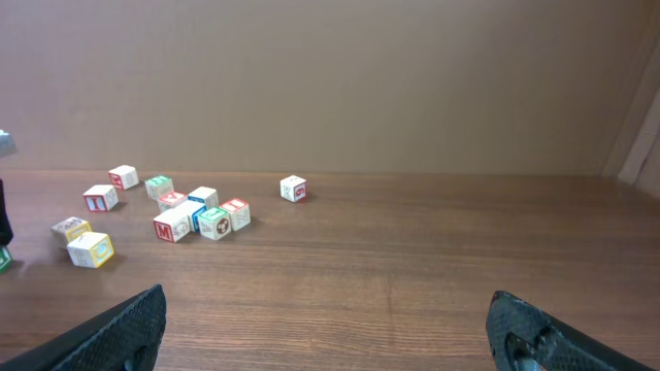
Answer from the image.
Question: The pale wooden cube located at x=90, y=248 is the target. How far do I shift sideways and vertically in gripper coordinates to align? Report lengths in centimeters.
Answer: 26.9 left; 15.0 down

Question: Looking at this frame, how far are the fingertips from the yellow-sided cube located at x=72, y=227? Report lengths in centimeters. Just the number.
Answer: 44.4

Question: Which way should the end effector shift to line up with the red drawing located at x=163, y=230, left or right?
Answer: left

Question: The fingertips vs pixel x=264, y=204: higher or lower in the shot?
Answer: lower

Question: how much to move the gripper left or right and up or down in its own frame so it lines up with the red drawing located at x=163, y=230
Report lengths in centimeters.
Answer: 21.2 left; 16.0 down

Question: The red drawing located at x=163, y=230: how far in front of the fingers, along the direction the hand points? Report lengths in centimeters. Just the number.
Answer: 29.2

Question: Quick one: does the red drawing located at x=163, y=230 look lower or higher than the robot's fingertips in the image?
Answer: higher

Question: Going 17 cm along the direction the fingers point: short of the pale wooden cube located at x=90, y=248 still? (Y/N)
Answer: Y

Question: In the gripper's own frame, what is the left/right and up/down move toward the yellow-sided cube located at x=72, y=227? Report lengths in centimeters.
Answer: 31.5 left; 14.7 down

